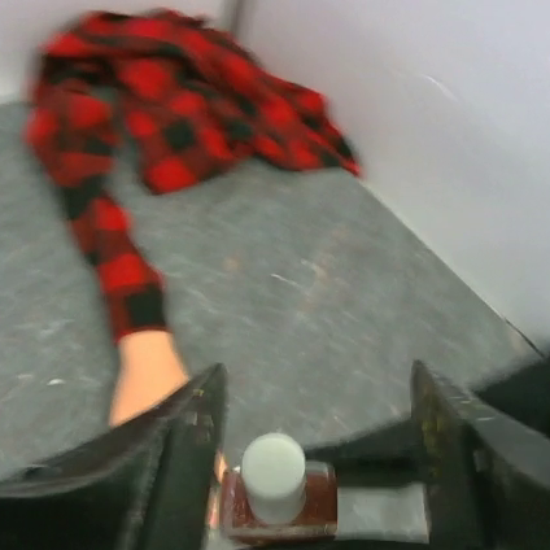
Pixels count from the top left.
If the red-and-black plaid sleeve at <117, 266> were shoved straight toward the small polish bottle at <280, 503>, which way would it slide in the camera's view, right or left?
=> right
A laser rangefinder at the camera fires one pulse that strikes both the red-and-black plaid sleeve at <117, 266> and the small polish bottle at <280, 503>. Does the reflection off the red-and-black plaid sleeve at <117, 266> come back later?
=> yes
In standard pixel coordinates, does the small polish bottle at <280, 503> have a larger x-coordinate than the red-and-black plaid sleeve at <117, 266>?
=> yes
